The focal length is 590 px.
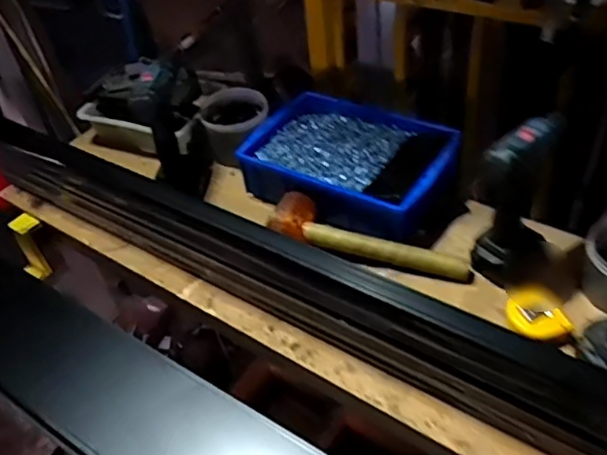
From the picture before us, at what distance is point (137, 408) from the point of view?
673mm

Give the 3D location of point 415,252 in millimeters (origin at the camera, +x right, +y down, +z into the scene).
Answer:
(151, 33, 789)

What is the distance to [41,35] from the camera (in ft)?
3.683

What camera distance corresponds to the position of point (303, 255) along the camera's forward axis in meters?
0.675

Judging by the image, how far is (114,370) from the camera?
2.331ft

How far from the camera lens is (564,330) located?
2.243ft

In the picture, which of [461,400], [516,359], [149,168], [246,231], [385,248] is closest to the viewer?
[516,359]

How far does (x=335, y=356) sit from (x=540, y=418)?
243mm

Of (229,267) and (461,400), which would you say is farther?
(229,267)

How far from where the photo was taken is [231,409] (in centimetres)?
66.0

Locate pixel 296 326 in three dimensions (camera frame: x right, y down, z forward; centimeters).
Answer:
(-0.9, 12.7, 75.5)

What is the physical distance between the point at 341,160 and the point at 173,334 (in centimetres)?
70.7

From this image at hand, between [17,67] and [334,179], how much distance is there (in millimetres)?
688

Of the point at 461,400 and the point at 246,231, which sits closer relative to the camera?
the point at 461,400

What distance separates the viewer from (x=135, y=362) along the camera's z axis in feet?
2.341

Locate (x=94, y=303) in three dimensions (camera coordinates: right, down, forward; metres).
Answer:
(-0.630, 0.230, 1.775)

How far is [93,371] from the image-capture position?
0.715m

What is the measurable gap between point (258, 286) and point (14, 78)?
740mm

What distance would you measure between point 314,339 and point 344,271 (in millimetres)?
136

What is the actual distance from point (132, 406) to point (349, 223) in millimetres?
391

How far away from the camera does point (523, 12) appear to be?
81.7 centimetres

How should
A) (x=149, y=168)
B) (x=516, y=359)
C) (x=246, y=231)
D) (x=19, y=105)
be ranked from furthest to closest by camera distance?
(x=19, y=105) → (x=149, y=168) → (x=246, y=231) → (x=516, y=359)

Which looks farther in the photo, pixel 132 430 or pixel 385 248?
pixel 385 248
